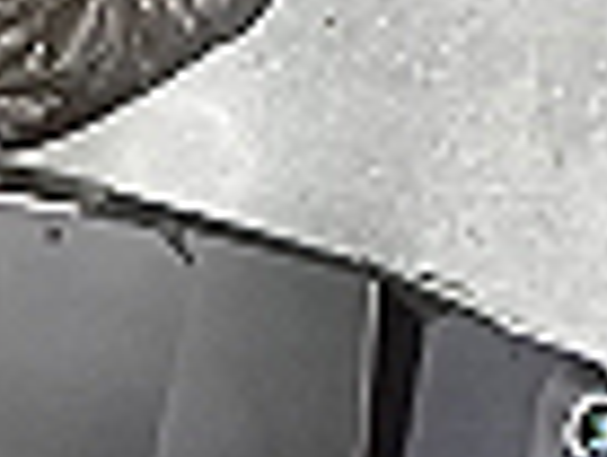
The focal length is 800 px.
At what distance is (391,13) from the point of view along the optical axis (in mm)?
909

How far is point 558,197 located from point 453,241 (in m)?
0.178

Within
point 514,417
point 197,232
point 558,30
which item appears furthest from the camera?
point 558,30

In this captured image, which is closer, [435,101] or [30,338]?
[30,338]

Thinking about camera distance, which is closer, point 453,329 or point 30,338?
point 30,338

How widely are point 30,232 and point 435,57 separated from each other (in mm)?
640

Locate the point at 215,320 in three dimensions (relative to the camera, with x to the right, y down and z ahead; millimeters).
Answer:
(-61, 63, 546)

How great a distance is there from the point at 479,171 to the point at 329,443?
1.687 feet

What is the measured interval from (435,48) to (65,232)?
623mm

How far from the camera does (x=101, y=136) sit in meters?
0.725

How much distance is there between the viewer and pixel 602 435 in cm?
68.7

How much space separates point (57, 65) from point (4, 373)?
8.19 inches

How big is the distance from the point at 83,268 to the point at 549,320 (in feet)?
2.668

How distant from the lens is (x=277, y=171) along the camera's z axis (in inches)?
33.44

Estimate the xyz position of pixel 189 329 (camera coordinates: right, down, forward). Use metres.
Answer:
(-0.077, 0.068, 0.532)

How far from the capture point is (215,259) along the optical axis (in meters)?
0.553

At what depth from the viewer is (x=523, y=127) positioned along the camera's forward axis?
1045 mm

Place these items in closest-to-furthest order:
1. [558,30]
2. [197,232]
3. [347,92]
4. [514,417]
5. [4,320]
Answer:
[4,320], [197,232], [514,417], [347,92], [558,30]

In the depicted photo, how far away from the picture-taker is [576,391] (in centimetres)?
68.5

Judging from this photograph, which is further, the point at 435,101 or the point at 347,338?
the point at 435,101

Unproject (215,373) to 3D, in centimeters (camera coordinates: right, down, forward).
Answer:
(-6.0, 9.8, 54.2)

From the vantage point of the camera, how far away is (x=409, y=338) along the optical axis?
0.611 meters

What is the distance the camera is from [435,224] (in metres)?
0.989
